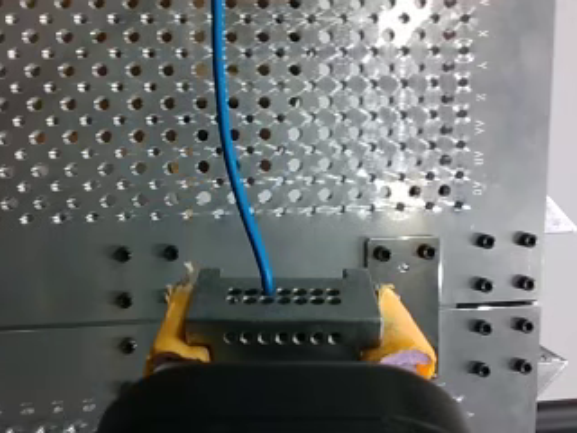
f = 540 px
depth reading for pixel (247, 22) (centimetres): 34.3
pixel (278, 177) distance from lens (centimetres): 35.5
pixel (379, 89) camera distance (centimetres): 35.5
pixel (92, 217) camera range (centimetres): 34.6
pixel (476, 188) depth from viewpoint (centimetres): 37.0
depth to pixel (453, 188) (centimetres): 36.8
